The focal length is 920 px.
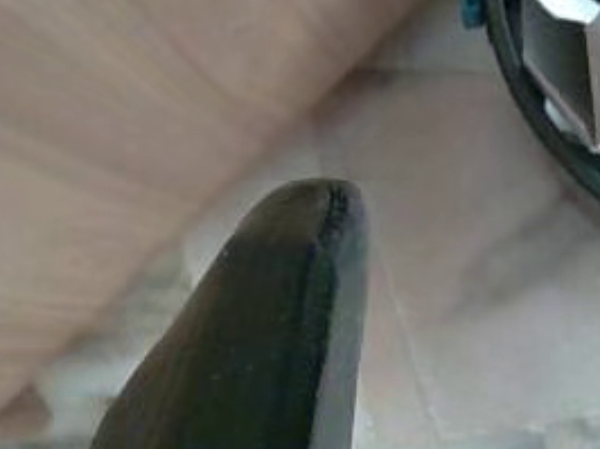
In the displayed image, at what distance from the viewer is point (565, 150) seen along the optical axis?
41.6 centimetres

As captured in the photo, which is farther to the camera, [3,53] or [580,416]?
[580,416]

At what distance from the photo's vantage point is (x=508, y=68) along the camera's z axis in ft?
1.376

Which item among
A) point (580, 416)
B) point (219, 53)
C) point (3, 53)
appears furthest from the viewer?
point (580, 416)

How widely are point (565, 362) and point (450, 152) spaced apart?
7.00 inches

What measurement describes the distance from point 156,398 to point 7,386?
63.0 centimetres

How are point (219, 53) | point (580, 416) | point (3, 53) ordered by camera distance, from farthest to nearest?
1. point (580, 416)
2. point (219, 53)
3. point (3, 53)

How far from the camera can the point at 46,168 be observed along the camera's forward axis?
0.445 m

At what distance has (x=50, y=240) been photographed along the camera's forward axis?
51.2cm

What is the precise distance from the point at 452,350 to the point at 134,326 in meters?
0.248

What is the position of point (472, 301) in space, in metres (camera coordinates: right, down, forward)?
(0.129, 0.056, 0.681)

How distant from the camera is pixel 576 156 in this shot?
41.7cm

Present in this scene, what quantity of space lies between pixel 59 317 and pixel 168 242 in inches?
3.37

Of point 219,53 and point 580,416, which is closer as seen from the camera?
point 219,53

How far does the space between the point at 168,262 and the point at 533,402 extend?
0.983 ft

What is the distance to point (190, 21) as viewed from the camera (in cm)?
43.0

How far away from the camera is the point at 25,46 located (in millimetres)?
359

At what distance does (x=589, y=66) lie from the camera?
14.94 inches

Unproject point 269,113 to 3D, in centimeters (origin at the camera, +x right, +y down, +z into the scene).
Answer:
(-1.9, -7.2, 60.0)

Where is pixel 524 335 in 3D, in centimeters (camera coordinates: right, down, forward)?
(16.5, 8.1, 66.8)

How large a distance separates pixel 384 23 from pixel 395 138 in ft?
0.370

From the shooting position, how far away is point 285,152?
2.398 feet
